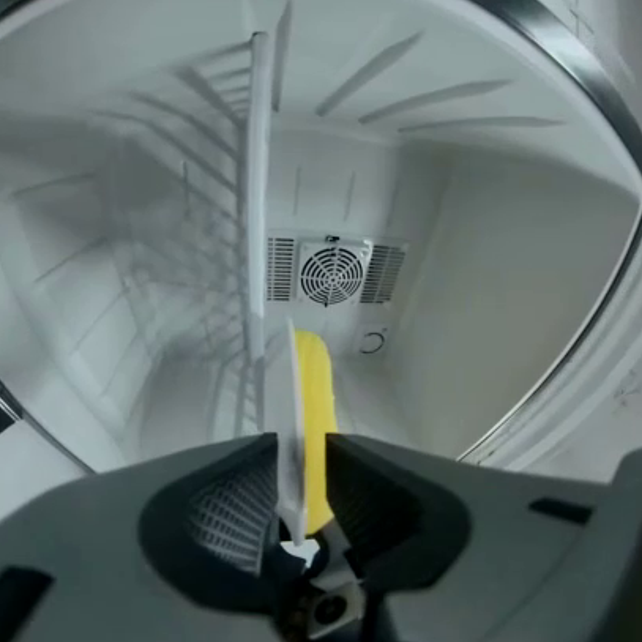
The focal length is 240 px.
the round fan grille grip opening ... 3 inches.
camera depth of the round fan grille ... 11 inches.
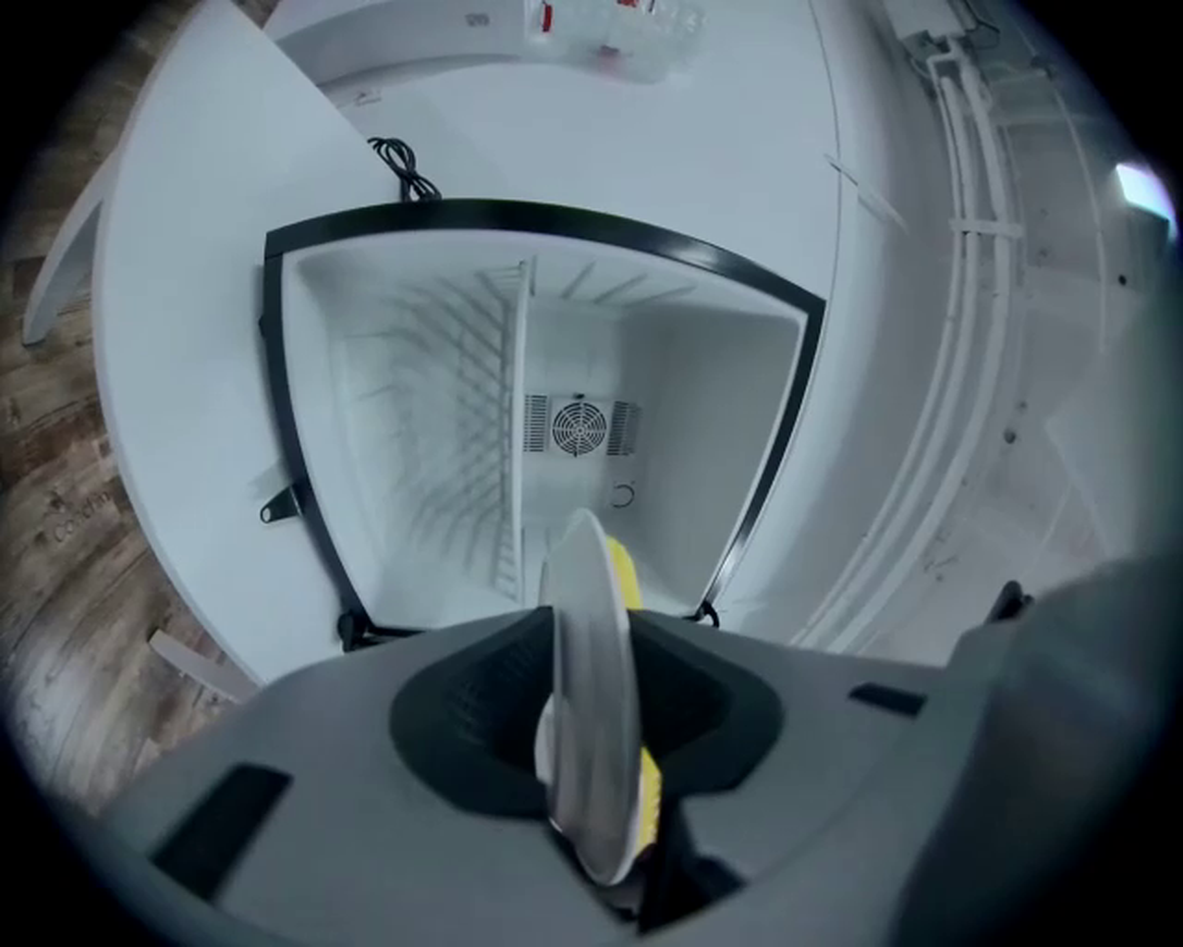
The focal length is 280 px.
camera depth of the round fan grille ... 16 inches.
